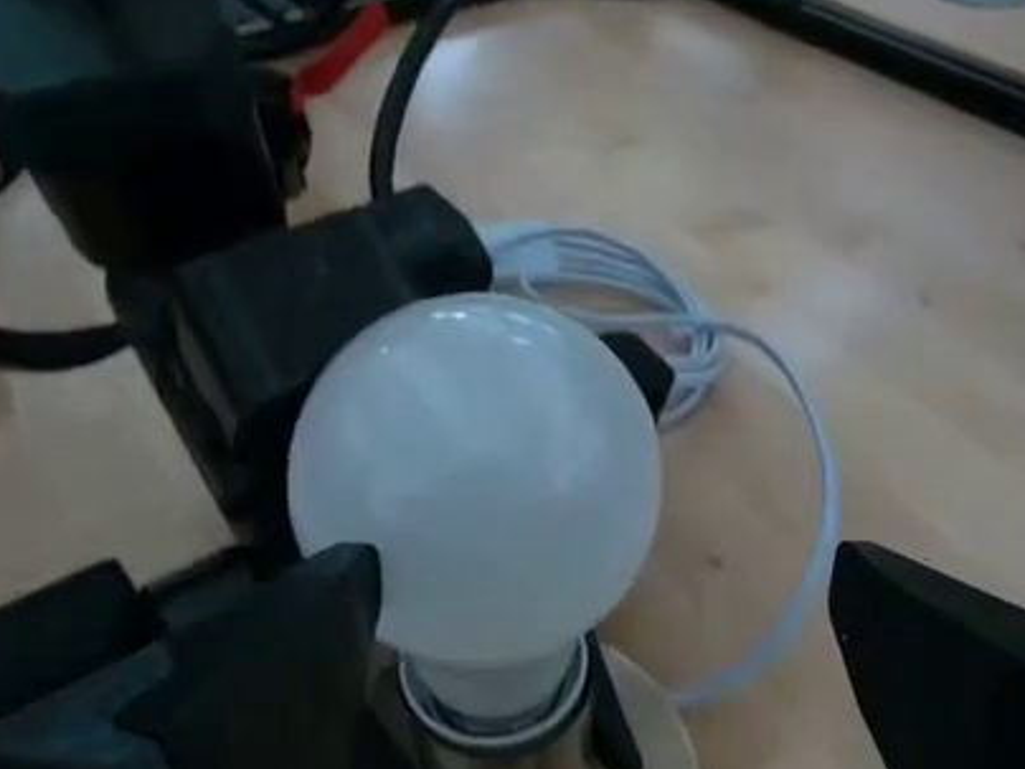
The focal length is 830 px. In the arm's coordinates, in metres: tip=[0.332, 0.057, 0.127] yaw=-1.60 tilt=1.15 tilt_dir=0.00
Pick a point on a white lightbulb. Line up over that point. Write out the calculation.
White lightbulb: pixel (475, 437)
Where the gripper would land: below the picture
Error right in the picture ~ -0.016 m
Error up in the picture ~ 0.015 m
Picture right, in the arm's axes = (cos(yaw), sin(yaw)) = (cos(-1.60), sin(-1.60)) = (-0.029, -1.000)
Picture up, in the arm's axes = (-sin(yaw), cos(yaw)) = (1.000, -0.029)
Move = error right * picture right + error up * picture up = -0.016 * (-0.029, -1.000) + 0.015 * (1.000, -0.029) = (0.015, 0.016) m
Goal = tip + move = (0.332, 0.057) + (0.015, 0.016) = (0.347, 0.073) m
Distance to move = sqrt(0.015**2 + 0.016**2) = 0.022 m
Lined up to begin with (within 0.02 m)? 0.022 >= 0.02, so no
